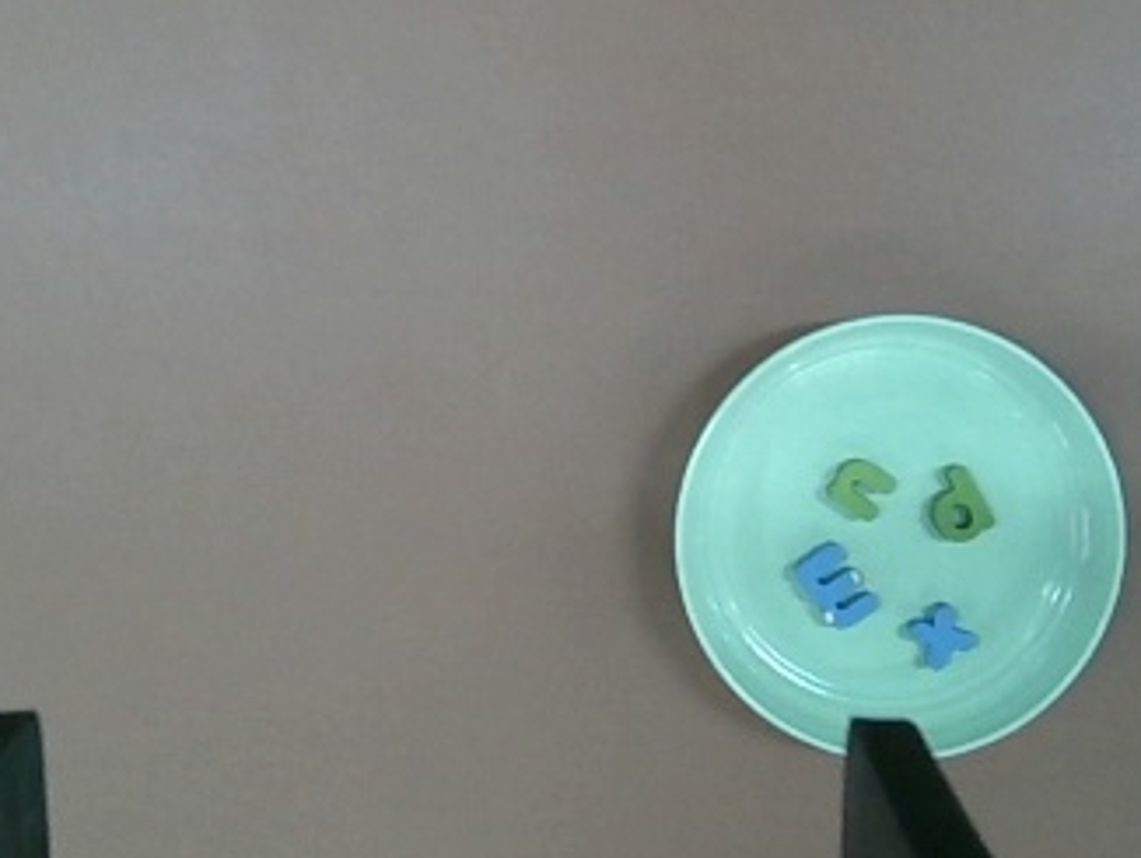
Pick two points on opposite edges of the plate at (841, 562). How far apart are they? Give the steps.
Real size ≈ 19.8 cm
Edges: (677, 535), (1125, 535)
Apparent size = 1125 - 677 = 448 px
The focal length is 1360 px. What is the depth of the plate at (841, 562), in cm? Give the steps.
Distance = focal length × real size / apparent size = 1360 × 19.8 / 448 = 60.1 cm
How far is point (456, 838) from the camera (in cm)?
63.3
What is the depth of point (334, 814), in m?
0.633
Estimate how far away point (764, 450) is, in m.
0.620
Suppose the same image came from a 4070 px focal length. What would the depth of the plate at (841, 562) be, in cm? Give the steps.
Distance = focal length × real size / apparent size = 4070 × 19.8 / 448 = 179.9 cm
